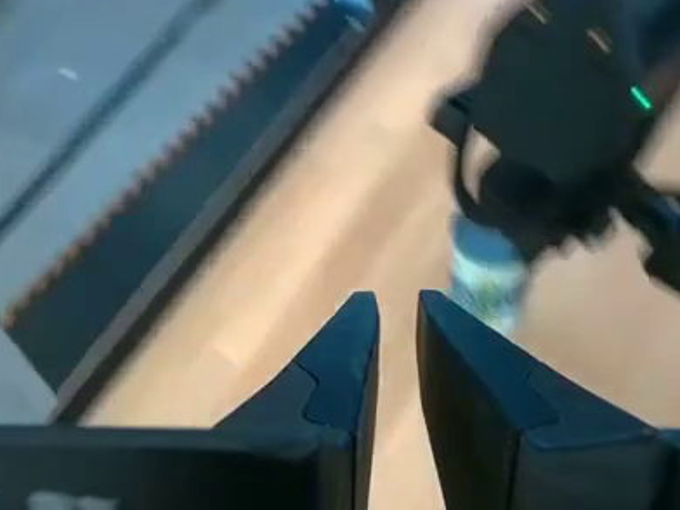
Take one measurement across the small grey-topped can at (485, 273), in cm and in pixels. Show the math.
Real size ~ 5.3 cm
Edge pixels: (451, 272), (527, 276)
Size in pixels = sqrt((527 - 451)**2 + (276 - 272)**2) = 76 px
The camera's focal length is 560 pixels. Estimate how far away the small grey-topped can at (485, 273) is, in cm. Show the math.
Distance = focal length * real size / size in pixels = 560 * 5.3 / 76 = 39.1 cm
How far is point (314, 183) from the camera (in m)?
0.582
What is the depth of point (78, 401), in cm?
51.5
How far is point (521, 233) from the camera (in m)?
0.272
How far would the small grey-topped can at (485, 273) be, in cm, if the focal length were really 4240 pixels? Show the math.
Distance = focal length * real size / size in pixels = 4240 * 5.3 / 76 = 295.7 cm
